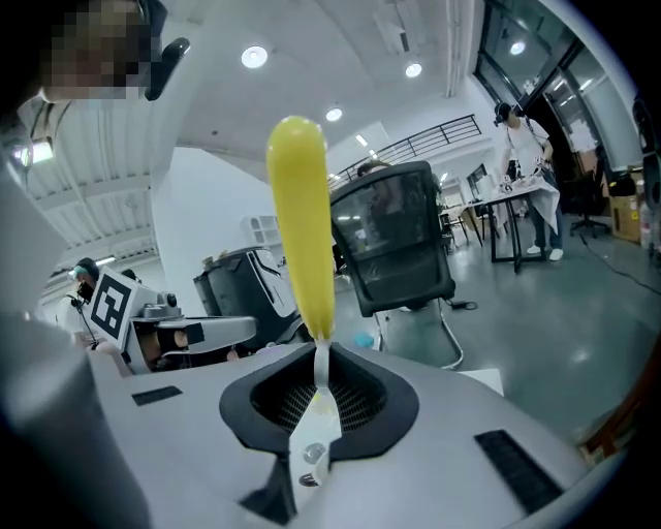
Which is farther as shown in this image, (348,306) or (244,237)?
(244,237)

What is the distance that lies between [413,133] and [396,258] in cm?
613.3

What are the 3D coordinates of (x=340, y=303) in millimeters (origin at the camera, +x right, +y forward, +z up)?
(197, 2313, -572)

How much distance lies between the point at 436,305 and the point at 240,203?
3.473 meters

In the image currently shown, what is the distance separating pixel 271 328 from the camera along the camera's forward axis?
1422 mm

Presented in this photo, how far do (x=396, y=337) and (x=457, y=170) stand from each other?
5.860 metres

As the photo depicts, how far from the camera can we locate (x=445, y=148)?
3.597 metres

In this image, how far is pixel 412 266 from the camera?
2.180 ft

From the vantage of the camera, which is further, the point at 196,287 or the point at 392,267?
the point at 196,287

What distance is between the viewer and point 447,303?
3.764ft

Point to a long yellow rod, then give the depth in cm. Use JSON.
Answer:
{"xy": [303, 227], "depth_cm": 7.7}

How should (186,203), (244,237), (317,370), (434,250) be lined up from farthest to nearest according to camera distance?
(244,237)
(186,203)
(434,250)
(317,370)

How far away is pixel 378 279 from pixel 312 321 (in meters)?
0.694

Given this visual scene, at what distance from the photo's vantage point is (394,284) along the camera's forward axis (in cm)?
69.9

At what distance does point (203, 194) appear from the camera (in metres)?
2.077

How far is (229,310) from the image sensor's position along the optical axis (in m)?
1.300

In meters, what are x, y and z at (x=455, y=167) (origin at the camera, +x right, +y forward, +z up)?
(4.188, 3.729, 3.177)

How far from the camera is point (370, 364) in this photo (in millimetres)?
73
